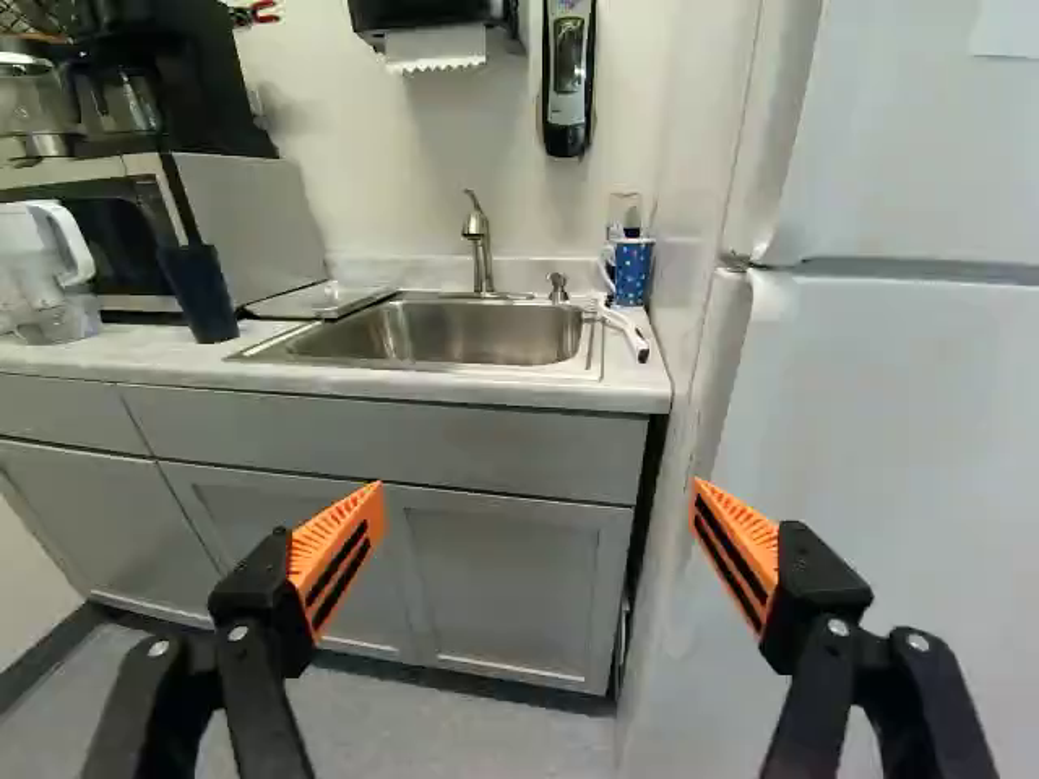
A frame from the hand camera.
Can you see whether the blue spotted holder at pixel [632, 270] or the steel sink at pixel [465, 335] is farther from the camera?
The steel sink.
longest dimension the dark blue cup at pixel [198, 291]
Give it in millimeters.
164 mm.
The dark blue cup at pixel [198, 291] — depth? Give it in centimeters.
65.8 cm.
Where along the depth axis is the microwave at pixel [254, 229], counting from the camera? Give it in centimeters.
84.8 cm.
